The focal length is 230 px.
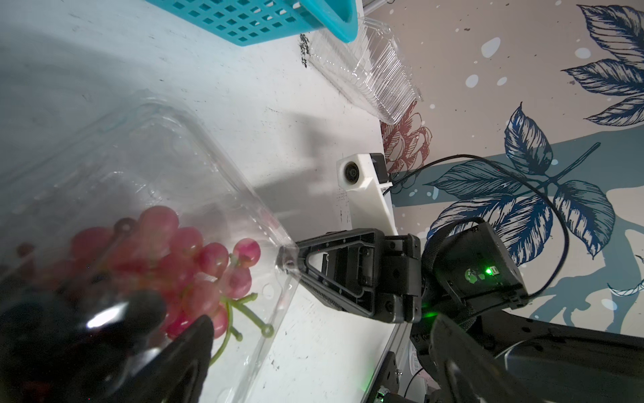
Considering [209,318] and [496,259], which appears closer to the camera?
[209,318]

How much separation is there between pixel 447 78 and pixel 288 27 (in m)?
0.466

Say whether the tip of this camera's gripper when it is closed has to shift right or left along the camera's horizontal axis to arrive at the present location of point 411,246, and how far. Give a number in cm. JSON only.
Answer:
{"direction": "right", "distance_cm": 7.4}

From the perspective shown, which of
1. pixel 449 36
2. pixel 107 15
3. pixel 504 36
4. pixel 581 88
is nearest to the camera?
pixel 107 15

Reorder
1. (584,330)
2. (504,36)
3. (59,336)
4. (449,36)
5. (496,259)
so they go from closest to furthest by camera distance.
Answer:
(59,336) < (496,259) < (584,330) < (504,36) < (449,36)

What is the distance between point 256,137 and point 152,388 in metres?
0.193

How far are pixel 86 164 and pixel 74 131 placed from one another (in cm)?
1.7

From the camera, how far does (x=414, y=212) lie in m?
0.583

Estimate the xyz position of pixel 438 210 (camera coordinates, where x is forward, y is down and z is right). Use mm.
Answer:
(547, 30, 286)

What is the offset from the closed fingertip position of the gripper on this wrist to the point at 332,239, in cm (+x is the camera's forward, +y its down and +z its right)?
(7.9, -2.0, 0.9)

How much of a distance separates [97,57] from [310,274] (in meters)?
0.179

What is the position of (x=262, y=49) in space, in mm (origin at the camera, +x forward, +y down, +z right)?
(243, -149, -62)

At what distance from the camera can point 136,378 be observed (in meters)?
0.064

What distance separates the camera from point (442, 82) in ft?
1.674

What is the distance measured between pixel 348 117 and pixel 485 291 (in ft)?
1.023

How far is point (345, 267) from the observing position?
0.641ft

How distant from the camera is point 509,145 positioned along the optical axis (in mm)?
451

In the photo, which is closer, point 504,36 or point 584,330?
point 584,330

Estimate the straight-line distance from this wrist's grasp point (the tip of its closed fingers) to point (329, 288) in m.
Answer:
0.075

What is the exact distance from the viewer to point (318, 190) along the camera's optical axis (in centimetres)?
30.2

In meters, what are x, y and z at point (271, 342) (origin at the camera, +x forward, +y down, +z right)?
(0.213, 0.128, -0.046)

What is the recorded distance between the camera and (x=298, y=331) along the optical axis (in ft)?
0.796

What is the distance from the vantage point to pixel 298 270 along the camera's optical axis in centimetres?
15.8

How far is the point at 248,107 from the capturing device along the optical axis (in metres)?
0.218

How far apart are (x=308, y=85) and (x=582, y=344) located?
0.380 meters

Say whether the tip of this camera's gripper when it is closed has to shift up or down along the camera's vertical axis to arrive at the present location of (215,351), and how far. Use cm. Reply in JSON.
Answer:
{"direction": "down", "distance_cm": 5.7}
